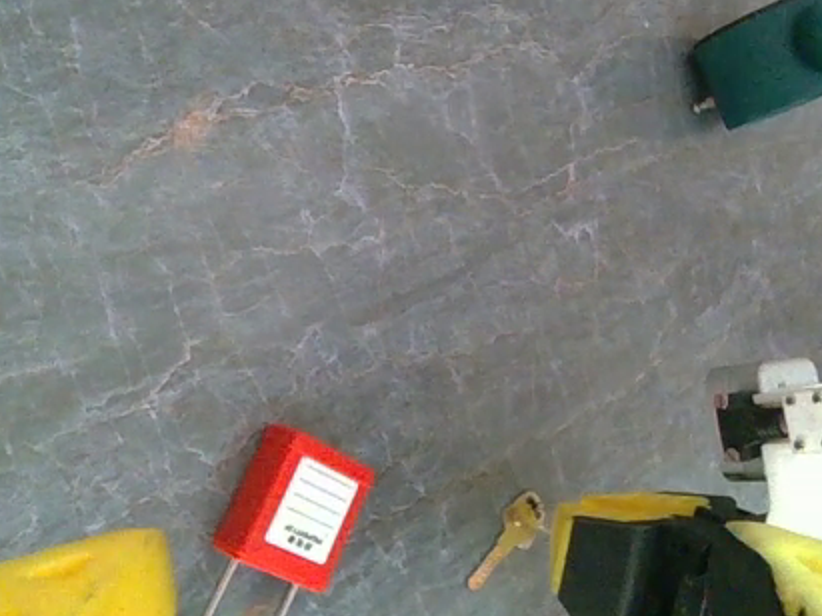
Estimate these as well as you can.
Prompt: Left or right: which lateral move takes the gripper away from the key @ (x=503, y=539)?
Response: left

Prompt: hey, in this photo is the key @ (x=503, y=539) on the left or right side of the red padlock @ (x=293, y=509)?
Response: right

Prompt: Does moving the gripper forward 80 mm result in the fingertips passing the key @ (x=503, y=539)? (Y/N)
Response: N

